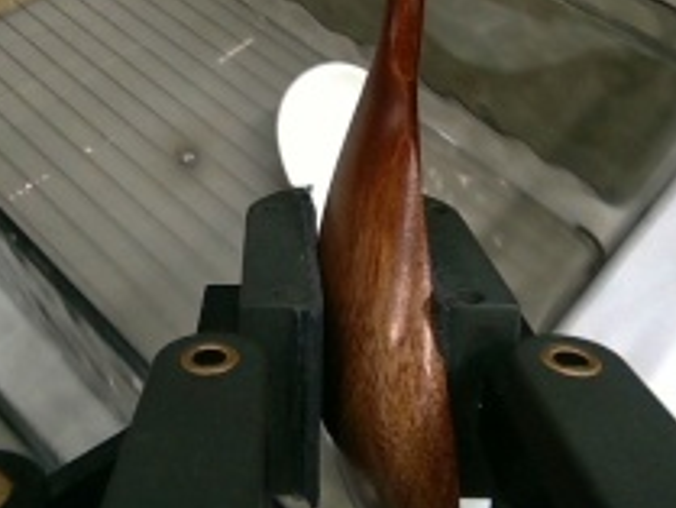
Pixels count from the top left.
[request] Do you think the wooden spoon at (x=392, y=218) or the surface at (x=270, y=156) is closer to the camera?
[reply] the wooden spoon at (x=392, y=218)
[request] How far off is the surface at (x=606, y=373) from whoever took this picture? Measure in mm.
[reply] 67 millimeters
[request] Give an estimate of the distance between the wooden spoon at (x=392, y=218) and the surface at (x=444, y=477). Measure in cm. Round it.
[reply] 3 centimeters
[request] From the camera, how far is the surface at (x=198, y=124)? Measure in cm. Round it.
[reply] 25 centimeters
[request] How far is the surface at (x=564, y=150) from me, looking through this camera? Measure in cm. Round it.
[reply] 25 centimeters
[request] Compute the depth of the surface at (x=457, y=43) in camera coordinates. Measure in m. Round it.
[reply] 0.24 meters
